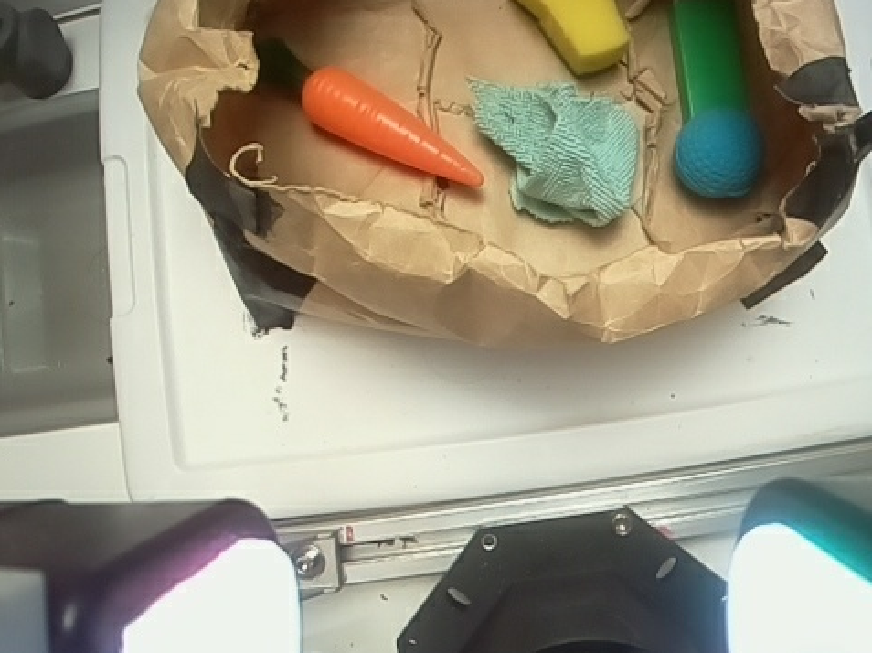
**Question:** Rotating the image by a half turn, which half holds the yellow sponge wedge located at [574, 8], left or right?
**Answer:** left

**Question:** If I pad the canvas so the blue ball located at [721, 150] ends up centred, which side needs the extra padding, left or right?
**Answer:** right

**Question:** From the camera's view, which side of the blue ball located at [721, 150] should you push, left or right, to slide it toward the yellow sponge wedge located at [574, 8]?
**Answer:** right

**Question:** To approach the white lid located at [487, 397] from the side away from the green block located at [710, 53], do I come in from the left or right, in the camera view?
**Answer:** left

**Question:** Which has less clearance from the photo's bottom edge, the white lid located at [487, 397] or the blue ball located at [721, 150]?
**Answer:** the white lid

